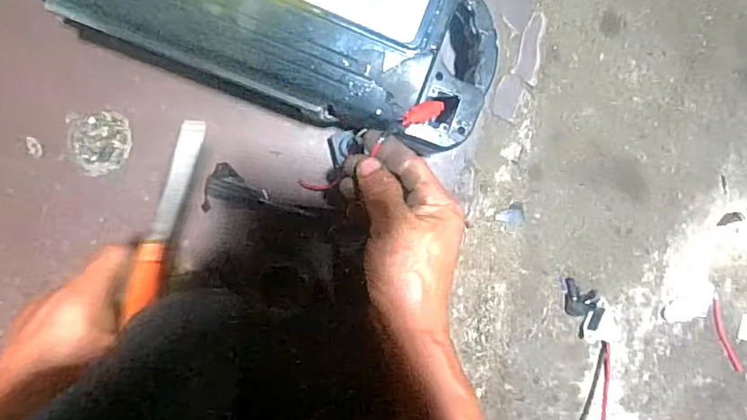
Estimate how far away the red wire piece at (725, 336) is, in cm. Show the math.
Edges: (714, 291), (742, 372)
Actual size: about 10.7 cm
Apparent size = sqrt((742 - 714)^2 + (372 - 291)^2) = 86 px
Focal length: about 510 px
Depth = focal length * actual size / apparent size = 510 * 10.7 / 86 = 63.5 cm
